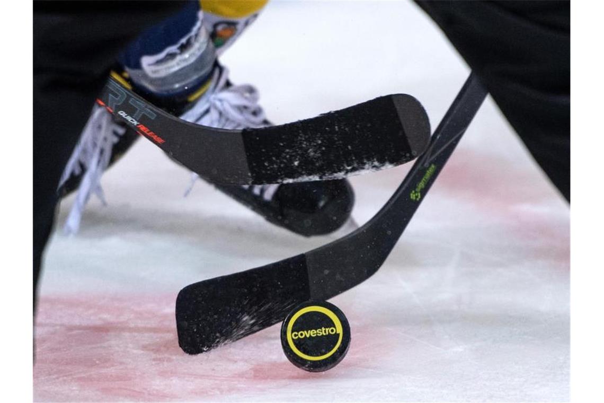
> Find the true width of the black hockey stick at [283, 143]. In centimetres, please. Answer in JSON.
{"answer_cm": 7}
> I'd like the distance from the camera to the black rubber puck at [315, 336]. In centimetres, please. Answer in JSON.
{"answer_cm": 135}
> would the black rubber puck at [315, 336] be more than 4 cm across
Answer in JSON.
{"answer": true}
